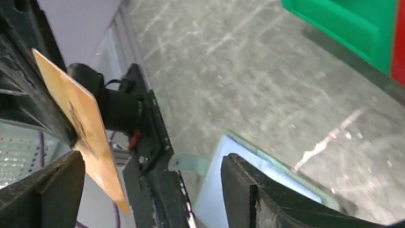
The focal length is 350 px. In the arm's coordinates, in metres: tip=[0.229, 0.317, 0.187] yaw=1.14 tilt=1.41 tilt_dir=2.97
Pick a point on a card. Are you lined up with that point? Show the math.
Card: at (85, 127)
Spot straight below the gripper: (376, 191)
Offset right in the image ≈ -0.020 m
Offset up in the image ≈ 0.013 m
Image right, in the arm's axes = (cos(yaw), sin(yaw)) = (cos(1.14), sin(1.14)) = (0.418, 0.909)
Image up, in the arm's axes = (-sin(yaw), cos(yaw)) = (-0.909, 0.418)
Move = offset right · image right + offset up · image up = -0.020 · (0.418, 0.909) + 0.013 · (-0.909, 0.418) = (-0.020, -0.013) m
Target = tip + move = (0.229, 0.317) + (-0.020, -0.013) = (0.209, 0.304) m
Distance to move = √((-0.020)² + (-0.013)²) = 0.024 m
Lined up (within 0.02 m)? 0.024 ≥ 0.02, so no
